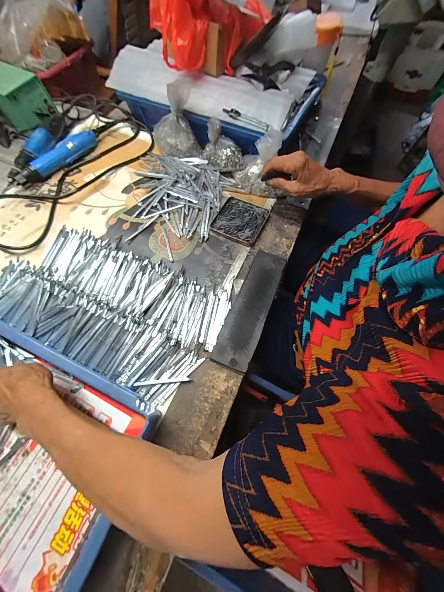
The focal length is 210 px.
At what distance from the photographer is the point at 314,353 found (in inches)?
8.04

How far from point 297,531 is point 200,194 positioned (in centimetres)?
48.2

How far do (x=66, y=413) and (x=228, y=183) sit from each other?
0.482m

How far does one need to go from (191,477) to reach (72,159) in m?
0.685

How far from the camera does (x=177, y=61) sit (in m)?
0.428

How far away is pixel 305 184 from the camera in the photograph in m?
0.344

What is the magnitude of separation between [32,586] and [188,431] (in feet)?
0.735

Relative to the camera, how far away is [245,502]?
4.93 inches

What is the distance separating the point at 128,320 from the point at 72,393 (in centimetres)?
13.6

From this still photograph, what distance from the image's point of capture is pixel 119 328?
0.314 m

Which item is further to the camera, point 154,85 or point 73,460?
point 154,85

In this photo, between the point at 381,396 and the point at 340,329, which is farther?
the point at 340,329

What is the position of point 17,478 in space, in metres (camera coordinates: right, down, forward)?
(-0.269, 0.240, 0.277)

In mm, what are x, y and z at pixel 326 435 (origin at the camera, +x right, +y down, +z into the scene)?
(60, 80, 121)

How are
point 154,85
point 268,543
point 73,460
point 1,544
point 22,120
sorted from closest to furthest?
1. point 268,543
2. point 73,460
3. point 1,544
4. point 154,85
5. point 22,120

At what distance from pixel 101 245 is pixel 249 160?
347 millimetres

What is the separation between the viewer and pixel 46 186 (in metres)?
0.494

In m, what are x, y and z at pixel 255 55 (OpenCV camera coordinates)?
(0.067, -0.484, 0.424)

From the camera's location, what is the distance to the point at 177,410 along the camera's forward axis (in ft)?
1.003

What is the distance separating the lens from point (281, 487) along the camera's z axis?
0.118 metres

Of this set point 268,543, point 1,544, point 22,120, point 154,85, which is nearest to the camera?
point 268,543

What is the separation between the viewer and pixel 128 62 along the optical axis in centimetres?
50.0

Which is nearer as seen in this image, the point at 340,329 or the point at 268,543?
the point at 268,543
